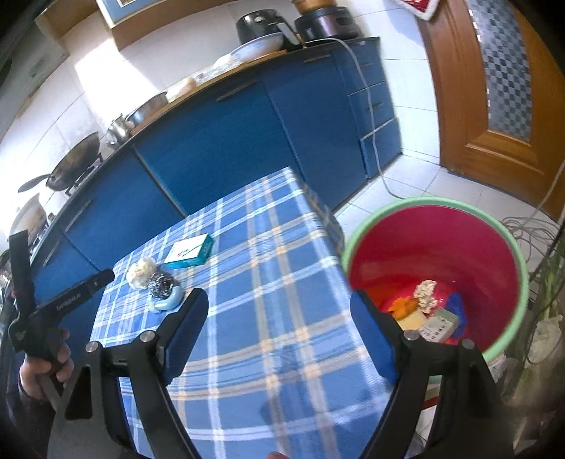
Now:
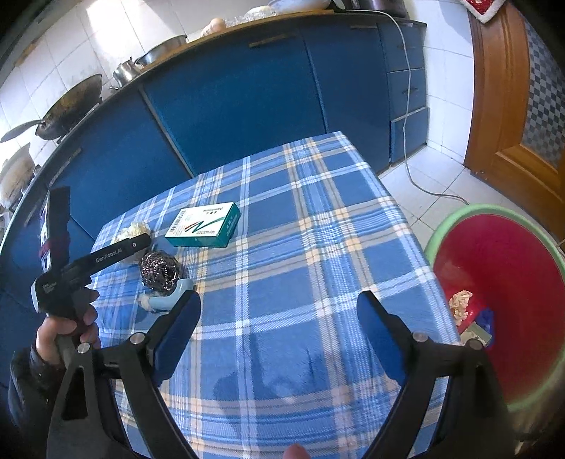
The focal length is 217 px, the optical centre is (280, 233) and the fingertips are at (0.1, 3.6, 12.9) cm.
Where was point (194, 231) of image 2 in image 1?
[183, 256]
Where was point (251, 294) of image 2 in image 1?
[218, 290]
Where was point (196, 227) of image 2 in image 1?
[184, 253]
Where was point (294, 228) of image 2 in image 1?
[246, 245]
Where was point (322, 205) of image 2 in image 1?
[265, 227]
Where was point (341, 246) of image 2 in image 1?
[273, 252]
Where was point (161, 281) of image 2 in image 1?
[162, 290]
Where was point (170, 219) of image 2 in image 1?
[168, 250]
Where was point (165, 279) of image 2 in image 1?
[165, 289]
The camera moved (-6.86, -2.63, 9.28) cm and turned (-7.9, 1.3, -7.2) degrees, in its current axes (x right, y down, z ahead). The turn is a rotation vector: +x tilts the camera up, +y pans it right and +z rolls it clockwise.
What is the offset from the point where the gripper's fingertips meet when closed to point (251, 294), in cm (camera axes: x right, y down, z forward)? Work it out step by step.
Match in image 1: (218, 290)
Lens distortion: small
Corrected for the turn = (218, 290) rotated by (7.9, -1.3, 7.2) degrees = (209, 251)
Disparity in y = 251 − 294 = -43 px
Pixels from centre = 251 − 233 = 18 px
Depth = (focal length × move down − pixels from centre × move ahead) / disparity = (217 × (-2.63) − 18 × 9.28) / (-43) = (-570.71 − 167.04) / (-43) = -737.75 / (-43) = 17.2 cm
Right of the camera ≈ -2.4 cm
Down from the camera ≈ 5.0 cm
From the fingertips = (right, down, depth) − fingertips = (-2.4, 5.0, 17.2) − (0.1, 3.6, 12.9) = (-2.5, 1.4, 4.3) cm
Between the fingers? no
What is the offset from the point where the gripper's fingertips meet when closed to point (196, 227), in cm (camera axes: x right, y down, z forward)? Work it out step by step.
Match in image 1: (184, 253)
Lens distortion: too large to triangulate
Estimated depth ≈ 22.9 cm
Right of the camera ≈ -9.4 cm
Down from the camera ≈ -0.7 cm
From the fingertips = (right, down, depth) − fingertips = (-9.4, -0.7, 22.9) − (0.1, 3.6, 12.9) = (-9.5, -4.3, 10.0) cm
Between the fingers? no
